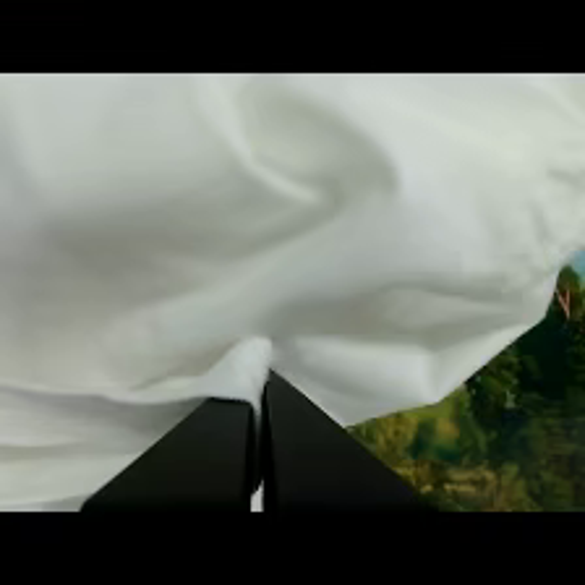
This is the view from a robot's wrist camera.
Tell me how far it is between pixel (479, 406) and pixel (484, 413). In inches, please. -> 0.2 inches
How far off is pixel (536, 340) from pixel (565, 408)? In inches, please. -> 1.4 inches
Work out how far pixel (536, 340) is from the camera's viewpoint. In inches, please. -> 11.2 inches
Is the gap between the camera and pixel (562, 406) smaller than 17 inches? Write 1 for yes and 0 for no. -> 1
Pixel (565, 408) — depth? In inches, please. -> 11.2 inches
